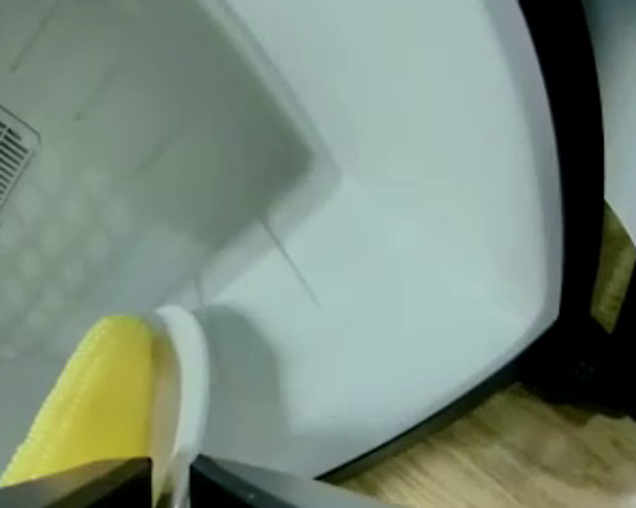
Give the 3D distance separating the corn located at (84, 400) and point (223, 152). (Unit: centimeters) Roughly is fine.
19

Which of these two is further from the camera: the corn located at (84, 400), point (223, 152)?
point (223, 152)

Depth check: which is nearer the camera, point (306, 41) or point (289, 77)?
point (306, 41)

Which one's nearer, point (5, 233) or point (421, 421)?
point (421, 421)

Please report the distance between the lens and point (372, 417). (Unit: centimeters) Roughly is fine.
11

